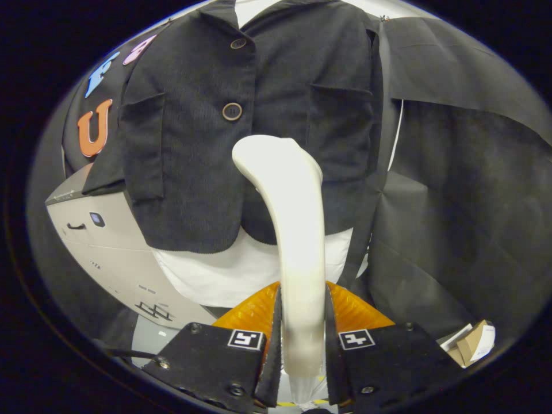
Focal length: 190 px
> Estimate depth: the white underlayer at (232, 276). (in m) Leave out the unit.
0.260
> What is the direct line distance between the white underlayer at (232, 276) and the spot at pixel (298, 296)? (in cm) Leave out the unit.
18.4
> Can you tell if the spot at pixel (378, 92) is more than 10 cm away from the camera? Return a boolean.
true
